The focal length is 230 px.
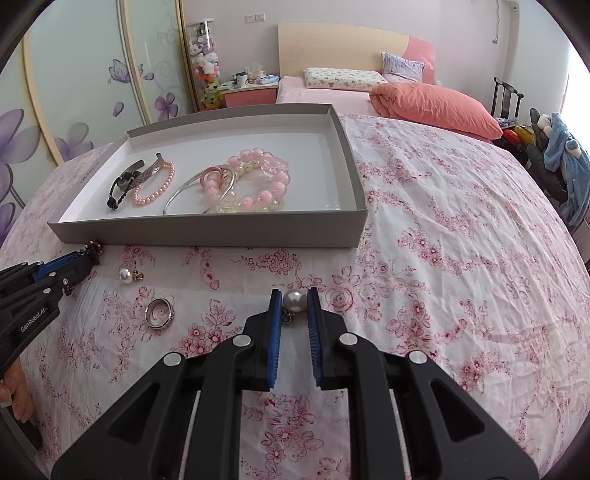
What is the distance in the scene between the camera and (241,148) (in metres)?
0.239

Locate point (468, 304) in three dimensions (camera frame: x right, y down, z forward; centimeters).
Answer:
(11.7, 4.3, 11.6)

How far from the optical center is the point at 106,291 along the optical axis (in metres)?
0.128

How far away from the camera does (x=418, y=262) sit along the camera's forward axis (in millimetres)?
139

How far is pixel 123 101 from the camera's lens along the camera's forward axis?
896mm

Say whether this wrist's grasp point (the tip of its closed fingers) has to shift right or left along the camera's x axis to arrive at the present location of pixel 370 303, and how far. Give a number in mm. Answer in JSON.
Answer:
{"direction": "right", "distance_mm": 43}

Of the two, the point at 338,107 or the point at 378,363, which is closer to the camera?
the point at 378,363

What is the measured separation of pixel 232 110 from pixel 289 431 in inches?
12.85

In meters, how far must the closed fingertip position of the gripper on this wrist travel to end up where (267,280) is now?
0.022

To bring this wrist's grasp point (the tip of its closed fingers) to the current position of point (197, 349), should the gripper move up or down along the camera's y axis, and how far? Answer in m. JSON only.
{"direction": "down", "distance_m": 0.025}

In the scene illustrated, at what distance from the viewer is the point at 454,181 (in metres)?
0.199

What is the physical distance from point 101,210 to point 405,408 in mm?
303

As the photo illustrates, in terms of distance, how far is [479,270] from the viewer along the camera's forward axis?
131 mm

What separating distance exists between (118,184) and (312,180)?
0.721ft

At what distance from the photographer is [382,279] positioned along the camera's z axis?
134 mm

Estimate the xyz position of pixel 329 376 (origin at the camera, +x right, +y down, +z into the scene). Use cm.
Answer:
(1.1, 4.2, 6.1)

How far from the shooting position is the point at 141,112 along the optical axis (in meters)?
1.100

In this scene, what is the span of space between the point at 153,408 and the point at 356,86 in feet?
5.924

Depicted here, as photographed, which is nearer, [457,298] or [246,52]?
[457,298]

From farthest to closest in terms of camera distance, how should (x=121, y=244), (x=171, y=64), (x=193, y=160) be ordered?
1. (x=171, y=64)
2. (x=193, y=160)
3. (x=121, y=244)

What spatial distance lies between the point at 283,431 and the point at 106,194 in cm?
30.0

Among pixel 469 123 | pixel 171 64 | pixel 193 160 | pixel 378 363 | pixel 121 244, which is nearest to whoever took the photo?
pixel 378 363

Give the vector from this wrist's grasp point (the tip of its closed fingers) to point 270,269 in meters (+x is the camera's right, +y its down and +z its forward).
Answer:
(-0.016, -0.018, 0.012)

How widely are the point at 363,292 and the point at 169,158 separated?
260 mm

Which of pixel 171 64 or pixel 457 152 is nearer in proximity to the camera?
pixel 457 152

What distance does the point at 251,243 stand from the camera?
0.146 metres

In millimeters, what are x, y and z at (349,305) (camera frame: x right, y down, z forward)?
(31, 38, 123)
